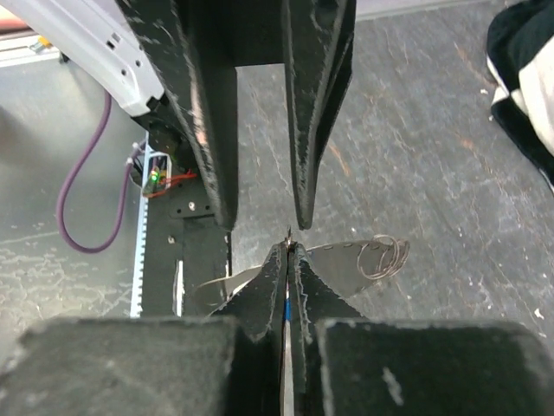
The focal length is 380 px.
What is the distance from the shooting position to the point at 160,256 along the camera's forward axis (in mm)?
500

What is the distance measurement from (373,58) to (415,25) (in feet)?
0.318

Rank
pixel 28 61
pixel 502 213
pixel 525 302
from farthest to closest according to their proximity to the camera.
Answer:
1. pixel 28 61
2. pixel 502 213
3. pixel 525 302

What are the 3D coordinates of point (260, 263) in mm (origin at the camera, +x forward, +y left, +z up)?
(480, 21, -70)

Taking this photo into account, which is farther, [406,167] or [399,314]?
[406,167]

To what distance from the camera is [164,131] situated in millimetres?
435

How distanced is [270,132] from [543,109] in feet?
1.168

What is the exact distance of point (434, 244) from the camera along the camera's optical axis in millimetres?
454

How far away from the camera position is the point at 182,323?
0.033 meters

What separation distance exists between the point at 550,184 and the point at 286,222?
33.6cm

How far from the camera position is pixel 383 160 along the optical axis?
1.675 feet

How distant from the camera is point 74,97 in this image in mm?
644

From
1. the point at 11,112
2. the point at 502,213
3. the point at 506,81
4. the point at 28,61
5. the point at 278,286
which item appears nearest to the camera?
the point at 278,286

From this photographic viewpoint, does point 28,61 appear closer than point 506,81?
No

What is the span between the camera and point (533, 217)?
447 mm

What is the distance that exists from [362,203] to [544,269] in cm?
22.6

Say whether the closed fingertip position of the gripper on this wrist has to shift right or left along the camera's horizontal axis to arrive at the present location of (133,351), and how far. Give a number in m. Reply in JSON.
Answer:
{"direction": "left", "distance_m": 0.017}

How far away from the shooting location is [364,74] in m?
0.576

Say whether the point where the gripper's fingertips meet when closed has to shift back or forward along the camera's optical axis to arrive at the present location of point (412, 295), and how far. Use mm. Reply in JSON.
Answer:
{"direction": "forward", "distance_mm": 285}

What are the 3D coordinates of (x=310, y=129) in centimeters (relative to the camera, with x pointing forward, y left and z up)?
(13.0, -1.2, 2.7)

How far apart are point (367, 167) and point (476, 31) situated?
301 mm

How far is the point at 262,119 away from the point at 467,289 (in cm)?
36.4

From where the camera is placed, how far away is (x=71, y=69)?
67.4 cm

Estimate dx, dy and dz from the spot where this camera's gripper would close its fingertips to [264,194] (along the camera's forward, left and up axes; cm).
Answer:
(36.9, 2.1, 3.6)

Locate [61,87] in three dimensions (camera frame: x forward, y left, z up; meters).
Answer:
(0.659, 0.373, 0.209)

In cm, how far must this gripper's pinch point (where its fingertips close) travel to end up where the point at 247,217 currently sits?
36.2
